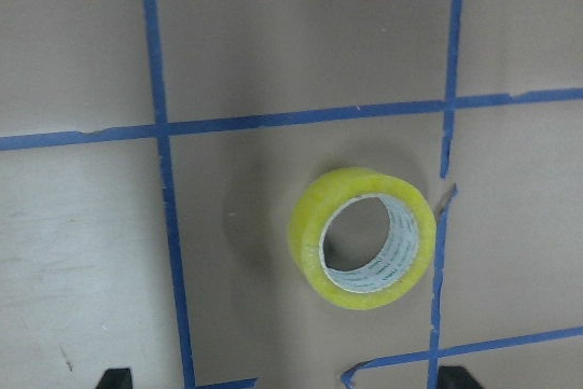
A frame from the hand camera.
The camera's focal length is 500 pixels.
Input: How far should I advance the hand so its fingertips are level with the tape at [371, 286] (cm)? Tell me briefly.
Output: 25.5 cm ahead.
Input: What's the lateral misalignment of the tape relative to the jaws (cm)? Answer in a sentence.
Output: I'd say 8.5 cm to the right.
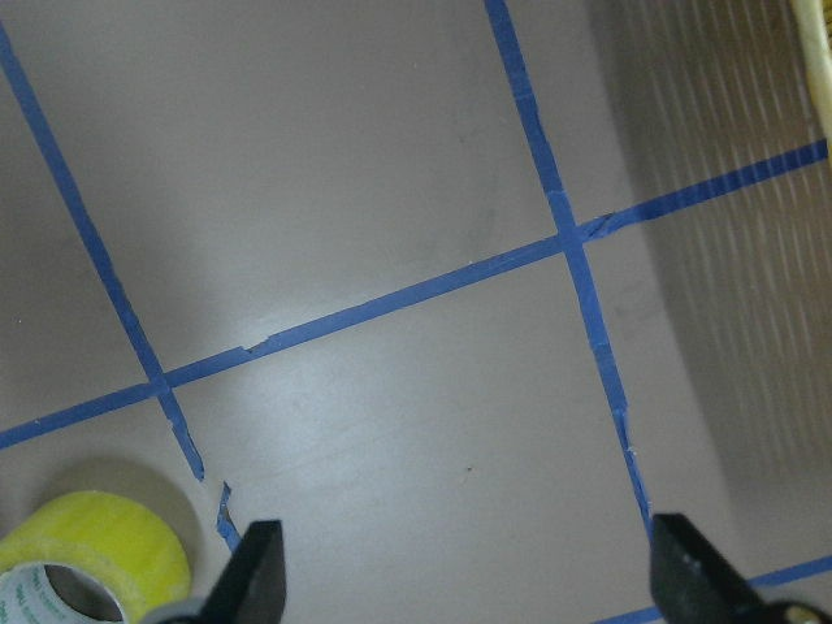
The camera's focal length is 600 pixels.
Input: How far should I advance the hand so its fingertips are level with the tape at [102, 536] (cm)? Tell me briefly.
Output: 15.6 cm ahead.
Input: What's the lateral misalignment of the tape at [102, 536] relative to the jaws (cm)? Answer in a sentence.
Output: I'd say 18.5 cm to the left.
